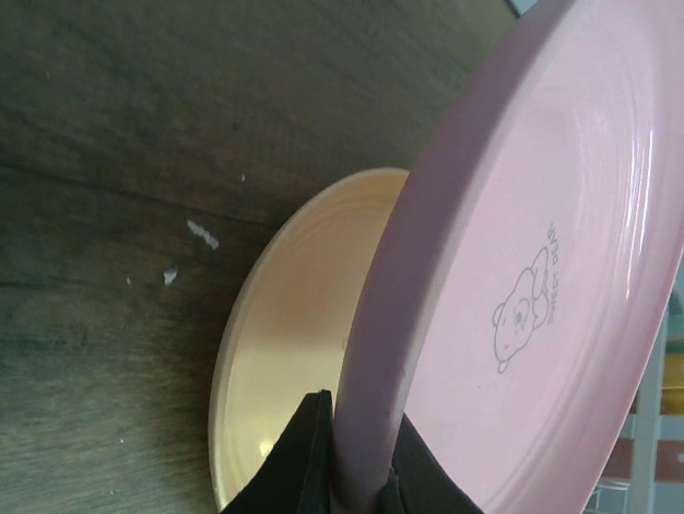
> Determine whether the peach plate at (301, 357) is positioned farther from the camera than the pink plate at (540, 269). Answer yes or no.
yes
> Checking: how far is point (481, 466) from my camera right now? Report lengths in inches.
~5.9 in
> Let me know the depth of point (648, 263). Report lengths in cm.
~18.0 cm
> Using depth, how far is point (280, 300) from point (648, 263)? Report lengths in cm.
~15.7 cm
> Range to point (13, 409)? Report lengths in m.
~0.121 m
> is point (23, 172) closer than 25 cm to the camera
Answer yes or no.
yes
